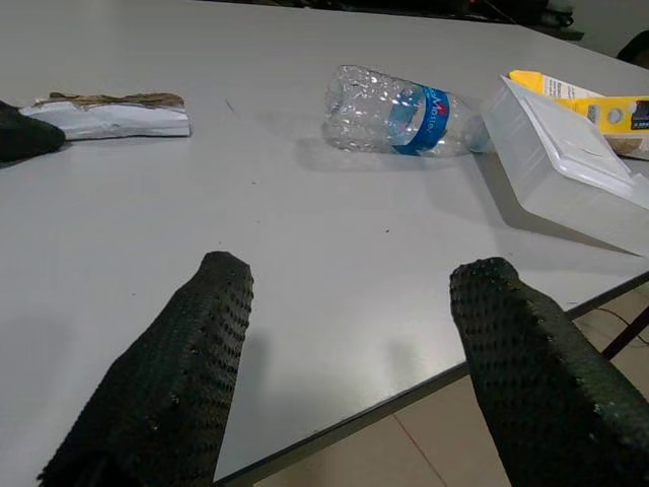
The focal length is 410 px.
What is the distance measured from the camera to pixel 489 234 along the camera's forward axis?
0.26m

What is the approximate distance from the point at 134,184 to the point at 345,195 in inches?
5.03

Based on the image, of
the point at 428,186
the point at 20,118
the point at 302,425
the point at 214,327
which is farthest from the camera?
the point at 428,186

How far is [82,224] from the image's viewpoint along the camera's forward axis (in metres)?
0.20

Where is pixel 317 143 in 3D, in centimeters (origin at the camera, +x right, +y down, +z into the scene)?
(-0.5, -7.3, 32.0)

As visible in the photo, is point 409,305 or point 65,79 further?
point 65,79

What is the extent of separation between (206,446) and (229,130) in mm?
275

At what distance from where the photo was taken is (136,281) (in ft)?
0.59

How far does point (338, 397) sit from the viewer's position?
0.16 m

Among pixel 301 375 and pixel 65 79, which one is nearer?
pixel 301 375

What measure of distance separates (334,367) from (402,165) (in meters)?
0.19

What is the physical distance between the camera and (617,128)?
383mm

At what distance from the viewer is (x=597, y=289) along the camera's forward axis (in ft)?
0.78

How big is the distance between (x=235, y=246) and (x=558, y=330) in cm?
16.5

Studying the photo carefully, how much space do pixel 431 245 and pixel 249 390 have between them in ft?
0.45

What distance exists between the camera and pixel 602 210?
0.828ft

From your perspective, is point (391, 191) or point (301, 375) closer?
point (301, 375)

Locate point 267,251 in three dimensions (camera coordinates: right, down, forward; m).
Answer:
(-0.030, 0.007, 0.212)

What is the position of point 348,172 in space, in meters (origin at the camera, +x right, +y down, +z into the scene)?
(0.017, -0.046, 0.293)

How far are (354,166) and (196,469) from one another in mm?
255

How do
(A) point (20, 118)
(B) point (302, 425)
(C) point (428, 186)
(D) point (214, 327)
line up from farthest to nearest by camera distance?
1. (C) point (428, 186)
2. (A) point (20, 118)
3. (B) point (302, 425)
4. (D) point (214, 327)

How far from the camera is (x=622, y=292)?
25.7cm

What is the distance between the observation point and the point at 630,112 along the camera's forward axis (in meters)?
0.38
